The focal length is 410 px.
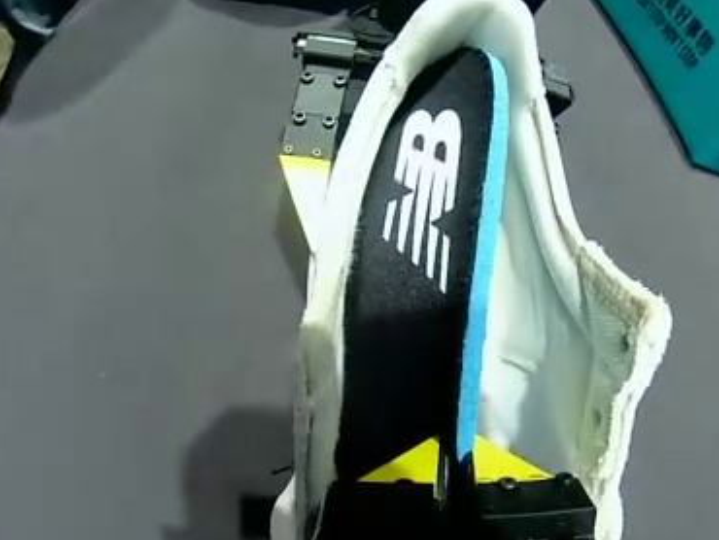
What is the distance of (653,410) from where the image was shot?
17.3cm

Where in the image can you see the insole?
[418,232]

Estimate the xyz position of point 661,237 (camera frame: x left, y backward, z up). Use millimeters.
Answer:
(-203, -225, 25)

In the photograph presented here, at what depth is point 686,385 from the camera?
18.0 cm

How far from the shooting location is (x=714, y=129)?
0.234 metres

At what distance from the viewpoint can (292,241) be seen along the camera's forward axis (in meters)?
0.201

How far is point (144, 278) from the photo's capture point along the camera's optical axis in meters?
0.188

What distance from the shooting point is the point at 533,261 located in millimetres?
126

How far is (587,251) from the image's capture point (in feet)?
0.349

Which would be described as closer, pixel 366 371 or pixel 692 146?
pixel 366 371

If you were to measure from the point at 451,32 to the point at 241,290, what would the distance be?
5.51 inches

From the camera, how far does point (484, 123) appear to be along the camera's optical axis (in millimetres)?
104

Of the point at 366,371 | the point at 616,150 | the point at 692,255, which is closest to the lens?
the point at 366,371

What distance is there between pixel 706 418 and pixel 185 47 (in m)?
0.443

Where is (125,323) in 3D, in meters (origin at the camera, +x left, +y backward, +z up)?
(0.117, -0.178, -0.024)

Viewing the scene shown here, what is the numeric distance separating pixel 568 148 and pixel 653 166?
85 mm

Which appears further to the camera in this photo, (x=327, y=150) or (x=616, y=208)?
(x=616, y=208)

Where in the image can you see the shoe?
(583, 331)

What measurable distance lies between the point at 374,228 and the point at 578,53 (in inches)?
13.03
